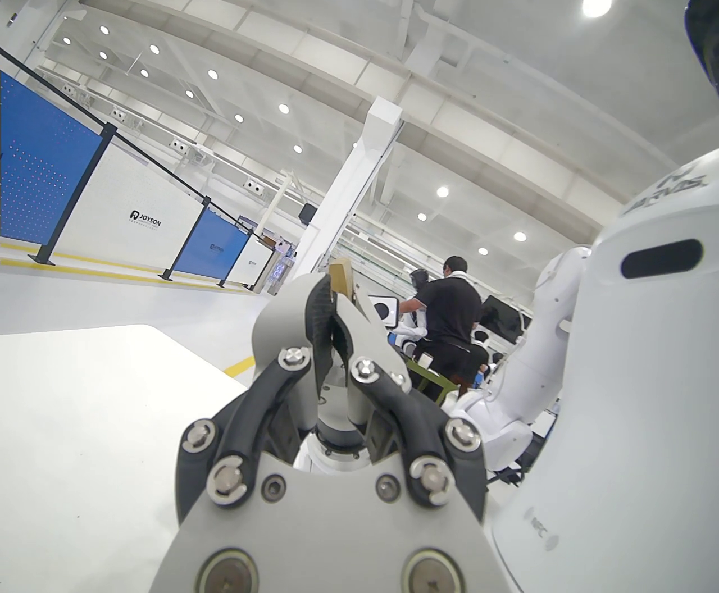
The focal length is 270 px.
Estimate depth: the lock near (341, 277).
0.160 meters
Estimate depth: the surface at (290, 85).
5.656 meters
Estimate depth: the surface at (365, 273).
7.489 meters
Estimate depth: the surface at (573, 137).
4.751 meters
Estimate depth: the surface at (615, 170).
4.743 meters
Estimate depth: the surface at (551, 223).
5.396 meters
